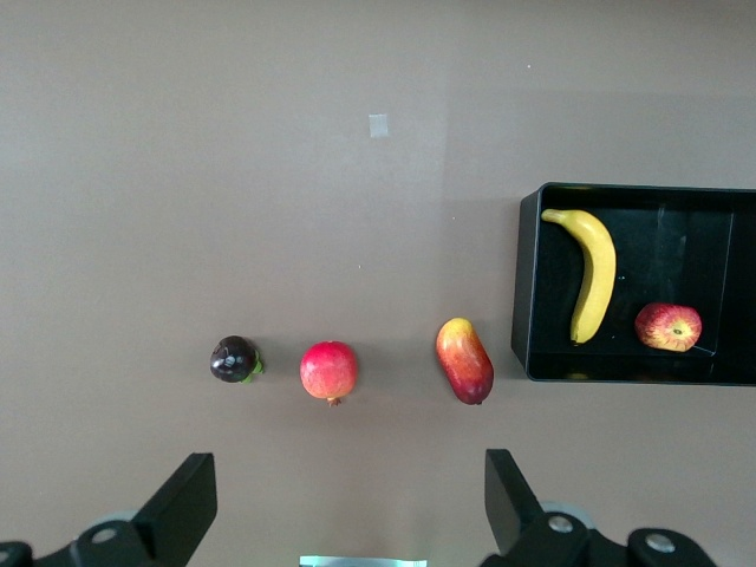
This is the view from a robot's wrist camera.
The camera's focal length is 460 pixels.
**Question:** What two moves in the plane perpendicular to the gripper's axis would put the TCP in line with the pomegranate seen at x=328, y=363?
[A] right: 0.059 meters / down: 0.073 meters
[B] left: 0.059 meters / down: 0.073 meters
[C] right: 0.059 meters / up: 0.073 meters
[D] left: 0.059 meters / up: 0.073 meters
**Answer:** [B]

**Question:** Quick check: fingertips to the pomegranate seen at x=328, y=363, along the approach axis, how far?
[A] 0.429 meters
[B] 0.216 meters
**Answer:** [A]

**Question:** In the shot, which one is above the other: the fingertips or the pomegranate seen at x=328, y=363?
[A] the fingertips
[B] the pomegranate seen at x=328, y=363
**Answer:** [B]

